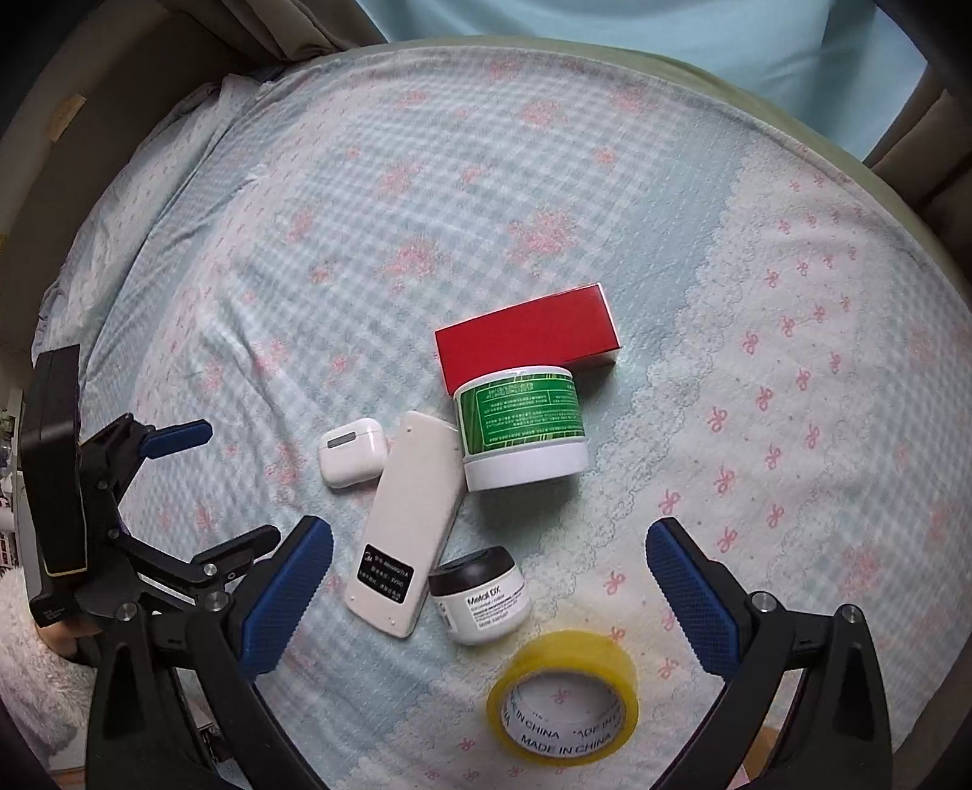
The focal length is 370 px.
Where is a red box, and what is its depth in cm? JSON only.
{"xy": [568, 330], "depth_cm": 20.3}
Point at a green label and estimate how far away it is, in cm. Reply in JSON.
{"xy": [534, 407], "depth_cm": 18.0}
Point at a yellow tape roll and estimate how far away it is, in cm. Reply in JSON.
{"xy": [562, 703], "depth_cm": 20.2}
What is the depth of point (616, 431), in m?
0.22
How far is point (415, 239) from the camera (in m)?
0.28
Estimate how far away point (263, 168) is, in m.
0.39
